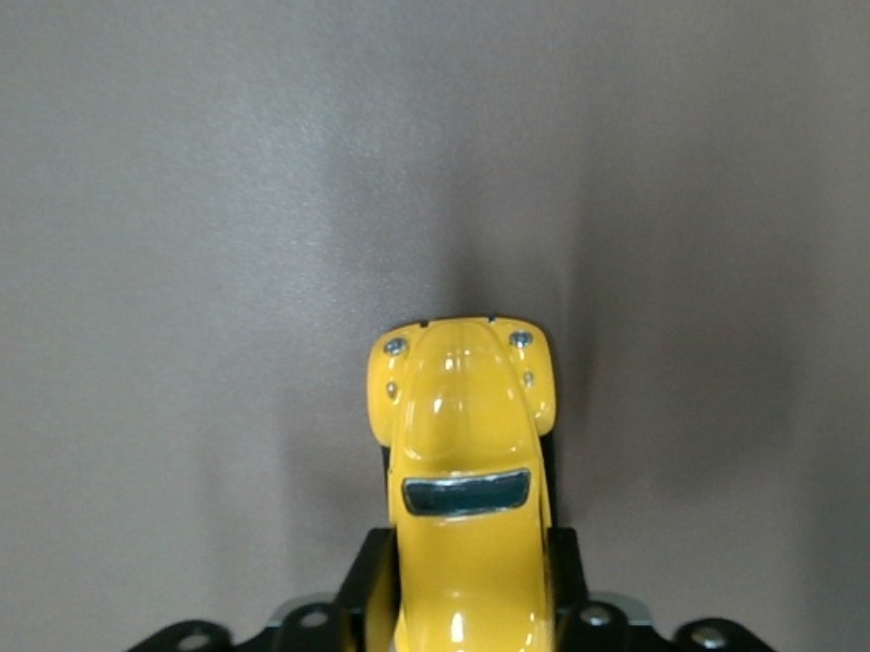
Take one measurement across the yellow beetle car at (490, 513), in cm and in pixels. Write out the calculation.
Actual span ≈ 3.8 cm
Edge pixels: (390, 513), (549, 513)
Apparent span = 549 − 390 = 159 px
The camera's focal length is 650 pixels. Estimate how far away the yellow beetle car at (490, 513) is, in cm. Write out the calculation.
Depth = focal length × actual span / apparent span = 650 × 3.8 / 159 = 15.5 cm
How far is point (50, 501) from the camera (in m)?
0.17
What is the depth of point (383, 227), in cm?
16.9
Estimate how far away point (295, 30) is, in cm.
16.1
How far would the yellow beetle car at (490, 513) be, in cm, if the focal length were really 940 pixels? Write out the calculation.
Depth = focal length × actual span / apparent span = 940 × 3.8 / 159 = 22.5 cm
